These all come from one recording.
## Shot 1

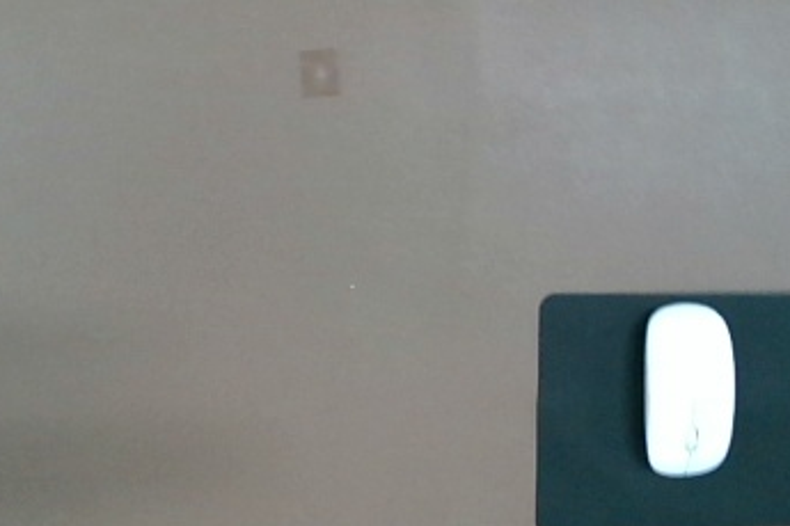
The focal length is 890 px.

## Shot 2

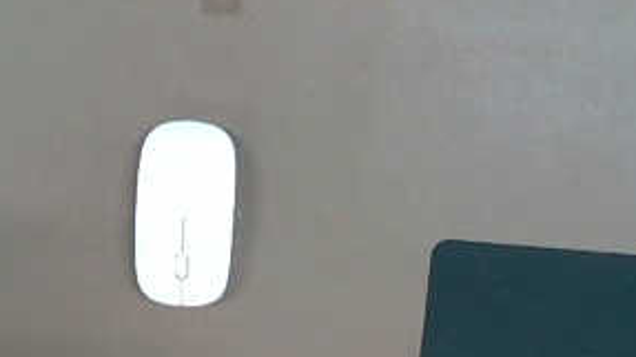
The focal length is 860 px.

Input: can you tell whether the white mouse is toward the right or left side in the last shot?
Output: left
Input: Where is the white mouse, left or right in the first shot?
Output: right
